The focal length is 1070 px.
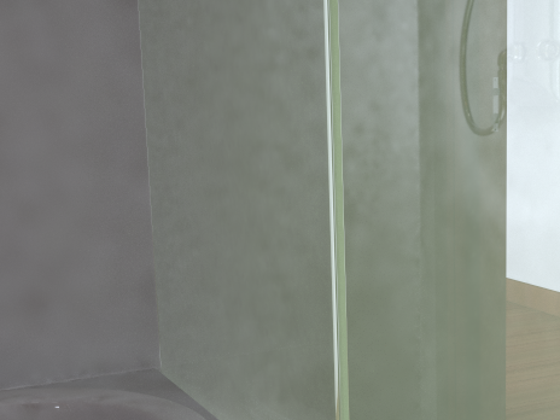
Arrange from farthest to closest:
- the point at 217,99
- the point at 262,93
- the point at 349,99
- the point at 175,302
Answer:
the point at 175,302 → the point at 217,99 → the point at 262,93 → the point at 349,99

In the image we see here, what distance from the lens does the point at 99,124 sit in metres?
2.52

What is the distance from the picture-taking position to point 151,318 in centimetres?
262

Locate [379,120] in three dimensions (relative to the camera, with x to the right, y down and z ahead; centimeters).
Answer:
(16, -14, 170)

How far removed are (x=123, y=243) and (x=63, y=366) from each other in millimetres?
329

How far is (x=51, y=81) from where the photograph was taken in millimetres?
2467

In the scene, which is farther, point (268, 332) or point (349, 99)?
point (268, 332)

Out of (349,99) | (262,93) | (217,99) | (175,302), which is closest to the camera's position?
(349,99)

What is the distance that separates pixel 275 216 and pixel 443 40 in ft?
1.36

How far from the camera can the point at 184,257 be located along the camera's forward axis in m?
2.38

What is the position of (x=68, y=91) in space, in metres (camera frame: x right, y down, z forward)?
(-0.49, -0.27, 2.48)

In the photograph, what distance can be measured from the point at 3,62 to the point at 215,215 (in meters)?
0.65

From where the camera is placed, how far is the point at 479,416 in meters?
1.84

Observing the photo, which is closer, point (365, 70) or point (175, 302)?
point (365, 70)

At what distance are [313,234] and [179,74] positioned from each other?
70 cm

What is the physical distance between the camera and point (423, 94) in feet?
5.66

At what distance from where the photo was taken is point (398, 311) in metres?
1.75

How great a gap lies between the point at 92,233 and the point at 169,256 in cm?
20

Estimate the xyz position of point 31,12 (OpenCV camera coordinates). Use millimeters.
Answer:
(-558, -442, 2435)

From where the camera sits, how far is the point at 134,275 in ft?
8.50

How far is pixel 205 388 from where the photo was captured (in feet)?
7.62

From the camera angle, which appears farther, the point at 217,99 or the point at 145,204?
the point at 145,204

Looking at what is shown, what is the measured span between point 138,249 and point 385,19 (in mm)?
1108
